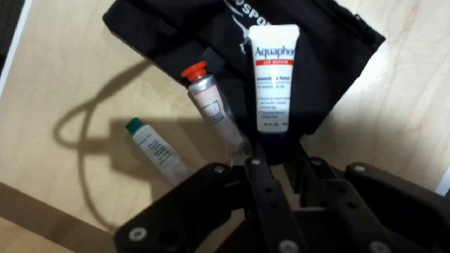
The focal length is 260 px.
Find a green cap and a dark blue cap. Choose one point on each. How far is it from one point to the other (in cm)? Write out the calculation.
Green cap: at (134, 125), depth ~ 19.4 cm
Dark blue cap: at (273, 146), depth ~ 16.0 cm
Difference across the image ~ 9.9 cm
Depth difference = 19.4 - 16.0 = 3.4 cm
Total distance = sqrt(difference across the image**2 + depth difference**2) = sqrt(9.9**2 + 3.4**2) = 10.5 cm
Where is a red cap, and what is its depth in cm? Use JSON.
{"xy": [195, 71], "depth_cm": 16.7}
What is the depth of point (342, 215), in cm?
8.5
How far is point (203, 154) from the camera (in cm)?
20.1
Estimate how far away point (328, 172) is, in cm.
11.9
